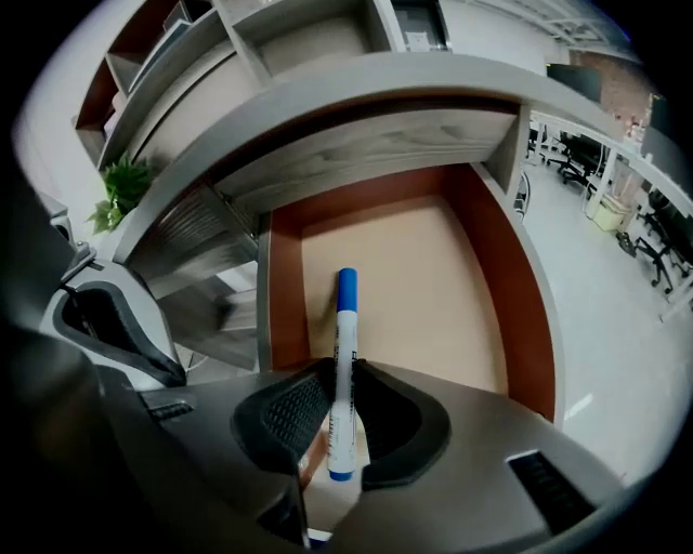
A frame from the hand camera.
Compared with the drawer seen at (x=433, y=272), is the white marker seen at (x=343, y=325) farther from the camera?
No.
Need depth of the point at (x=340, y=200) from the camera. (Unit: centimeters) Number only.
15.7
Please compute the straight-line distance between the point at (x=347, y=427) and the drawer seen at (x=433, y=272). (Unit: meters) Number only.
0.143
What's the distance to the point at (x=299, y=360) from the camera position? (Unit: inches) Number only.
4.7
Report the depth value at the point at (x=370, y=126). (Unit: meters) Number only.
0.068
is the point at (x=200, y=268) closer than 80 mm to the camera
No.
